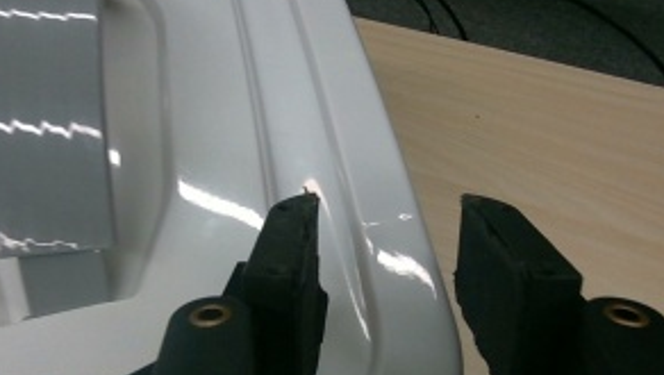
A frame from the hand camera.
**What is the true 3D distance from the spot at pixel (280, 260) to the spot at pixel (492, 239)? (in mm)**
about 36 millimetres

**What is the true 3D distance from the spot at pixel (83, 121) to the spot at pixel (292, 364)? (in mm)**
about 104 millimetres

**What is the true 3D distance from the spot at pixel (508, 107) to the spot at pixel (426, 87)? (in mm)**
about 55 millimetres

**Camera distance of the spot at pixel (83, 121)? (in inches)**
about 5.5 inches

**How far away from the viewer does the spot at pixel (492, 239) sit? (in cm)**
about 8.4 centimetres

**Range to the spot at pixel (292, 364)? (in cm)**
about 7.3 centimetres

